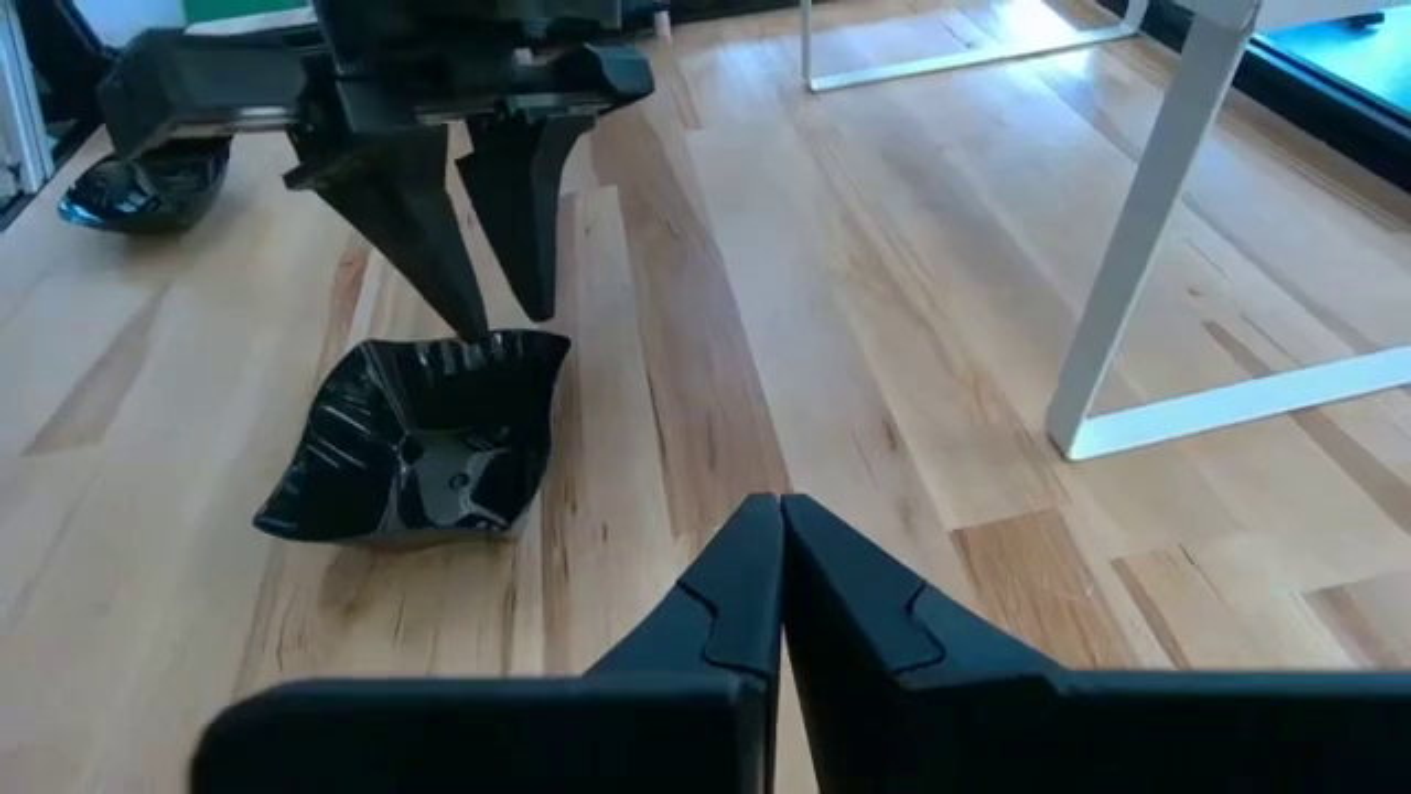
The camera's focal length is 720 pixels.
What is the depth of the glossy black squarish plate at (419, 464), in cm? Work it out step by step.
True span ≈ 7.4 cm
Edge pixels: (412, 342), (412, 543)
Apparent span = 543 − 342 = 201 px
Distance = focal length × true span ÷ apparent span = 720 × 7.4 ÷ 201 = 26.5 cm
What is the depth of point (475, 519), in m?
0.25
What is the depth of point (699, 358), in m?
0.30
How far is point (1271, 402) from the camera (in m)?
0.26
